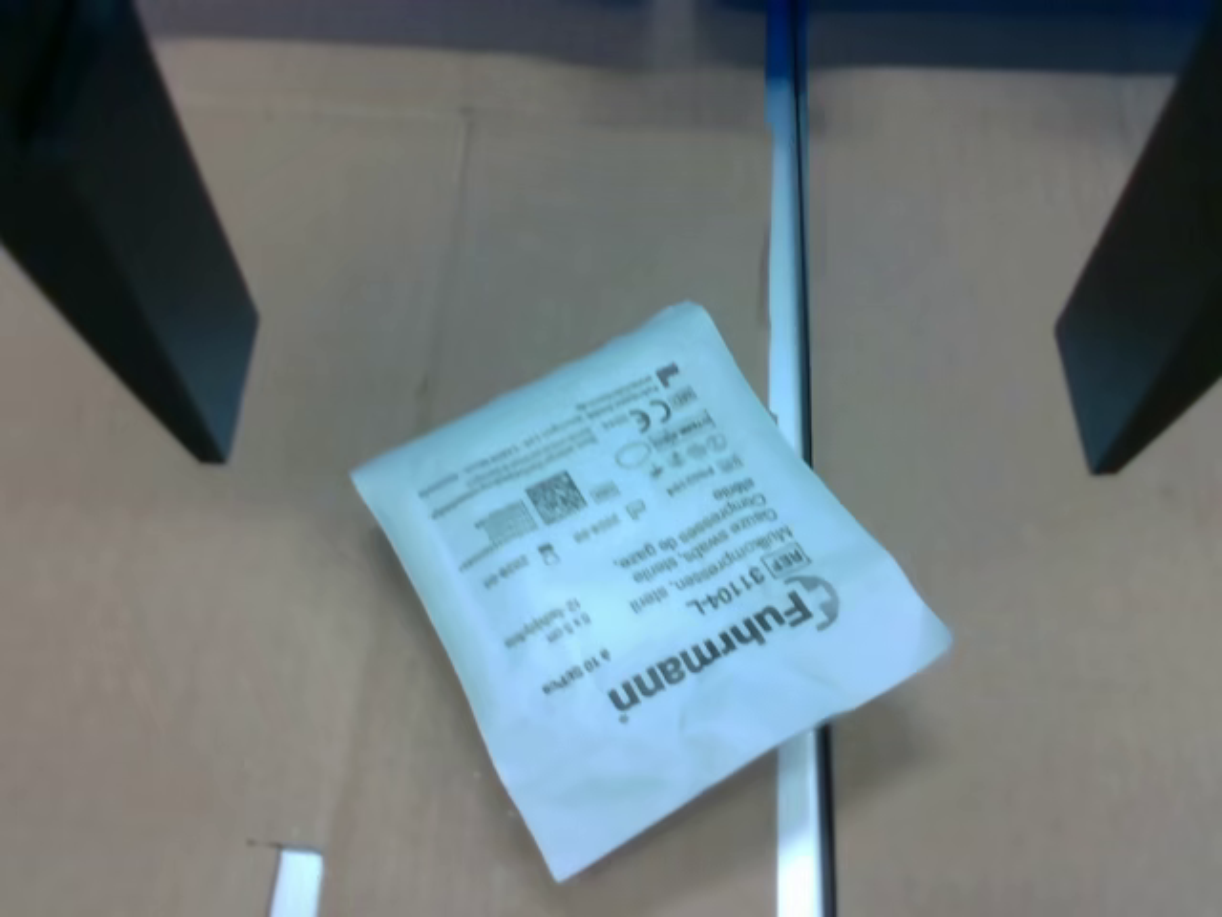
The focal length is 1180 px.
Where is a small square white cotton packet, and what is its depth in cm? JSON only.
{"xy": [655, 600], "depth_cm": 19.3}
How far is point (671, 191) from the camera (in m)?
0.273
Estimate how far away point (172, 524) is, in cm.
23.1
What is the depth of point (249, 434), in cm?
24.1
